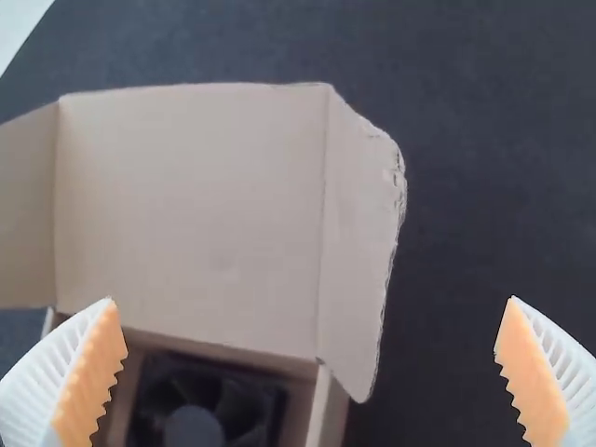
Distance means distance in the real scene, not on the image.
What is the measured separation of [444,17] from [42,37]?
1.677 feet

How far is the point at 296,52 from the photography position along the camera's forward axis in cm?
43.8

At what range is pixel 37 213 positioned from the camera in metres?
0.254

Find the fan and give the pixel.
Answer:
[200, 417]

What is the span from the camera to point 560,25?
40.0 centimetres

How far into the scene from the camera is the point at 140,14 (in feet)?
1.705

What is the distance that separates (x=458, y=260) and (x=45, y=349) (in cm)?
28.1

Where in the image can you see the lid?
(215,214)

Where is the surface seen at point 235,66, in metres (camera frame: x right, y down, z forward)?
(-0.064, -0.154, 0.445)

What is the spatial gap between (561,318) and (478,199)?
0.105m

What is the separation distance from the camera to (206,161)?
0.795ft

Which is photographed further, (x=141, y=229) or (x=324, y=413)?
(x=141, y=229)

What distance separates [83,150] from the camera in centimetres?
25.7

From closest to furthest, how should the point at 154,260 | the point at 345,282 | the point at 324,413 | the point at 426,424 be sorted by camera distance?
the point at 345,282, the point at 324,413, the point at 154,260, the point at 426,424

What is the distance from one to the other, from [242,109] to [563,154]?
0.838 feet

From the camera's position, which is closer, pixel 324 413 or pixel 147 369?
pixel 324 413

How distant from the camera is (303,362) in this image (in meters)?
0.248

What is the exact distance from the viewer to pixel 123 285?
10.21 inches

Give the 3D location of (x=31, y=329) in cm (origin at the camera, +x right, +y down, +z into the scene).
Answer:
(-23.6, 8.1, 37.5)
